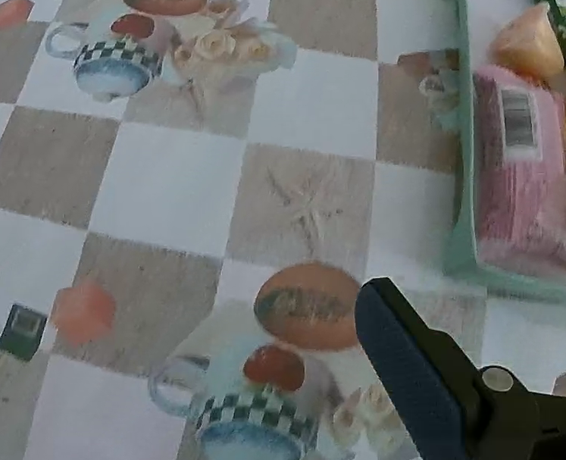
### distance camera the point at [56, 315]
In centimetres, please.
Close to 19.4 cm.

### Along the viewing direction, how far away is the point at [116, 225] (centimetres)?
Its depth is about 20.9 cm.

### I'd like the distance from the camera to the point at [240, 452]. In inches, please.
7.3 in from the camera.

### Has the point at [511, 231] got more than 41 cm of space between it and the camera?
No

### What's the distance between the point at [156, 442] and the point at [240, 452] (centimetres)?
Somewhere around 3.6 cm.

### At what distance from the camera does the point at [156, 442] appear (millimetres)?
Maybe 184 mm.

